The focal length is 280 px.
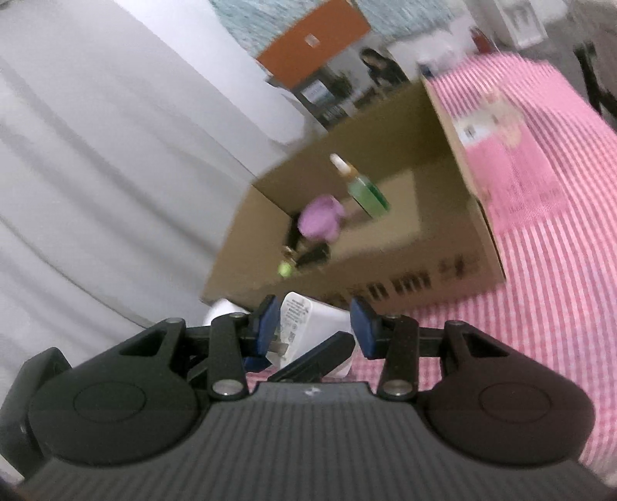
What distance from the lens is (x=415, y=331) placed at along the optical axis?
0.088m

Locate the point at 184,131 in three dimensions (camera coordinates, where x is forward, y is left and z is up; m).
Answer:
(1.401, 0.705, 0.589)

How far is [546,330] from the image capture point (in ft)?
0.551

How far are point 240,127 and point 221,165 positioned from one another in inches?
9.58

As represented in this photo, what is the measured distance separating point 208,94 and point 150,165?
499 millimetres

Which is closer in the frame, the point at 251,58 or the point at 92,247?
the point at 92,247

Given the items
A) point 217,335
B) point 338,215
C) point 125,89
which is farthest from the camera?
point 125,89

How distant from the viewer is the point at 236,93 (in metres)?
1.444

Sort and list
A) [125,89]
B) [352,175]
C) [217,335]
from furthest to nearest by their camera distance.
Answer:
[125,89] → [352,175] → [217,335]

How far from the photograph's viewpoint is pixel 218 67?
1.395m

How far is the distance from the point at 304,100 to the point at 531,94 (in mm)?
1034

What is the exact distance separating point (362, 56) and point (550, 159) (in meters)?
1.018

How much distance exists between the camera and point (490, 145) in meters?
0.314

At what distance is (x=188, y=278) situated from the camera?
4.199ft

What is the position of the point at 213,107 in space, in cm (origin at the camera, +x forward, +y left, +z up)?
(142.0, 55.1, 72.3)

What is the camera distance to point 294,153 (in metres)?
0.417

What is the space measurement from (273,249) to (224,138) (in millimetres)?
1339

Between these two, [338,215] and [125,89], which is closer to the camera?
[338,215]

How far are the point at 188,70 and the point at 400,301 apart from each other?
156.0cm

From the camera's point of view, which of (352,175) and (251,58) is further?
(251,58)

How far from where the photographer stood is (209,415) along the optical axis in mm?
47

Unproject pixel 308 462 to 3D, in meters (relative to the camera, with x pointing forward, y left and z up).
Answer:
(0.037, 0.001, -0.037)

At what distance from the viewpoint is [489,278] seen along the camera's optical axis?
210 millimetres
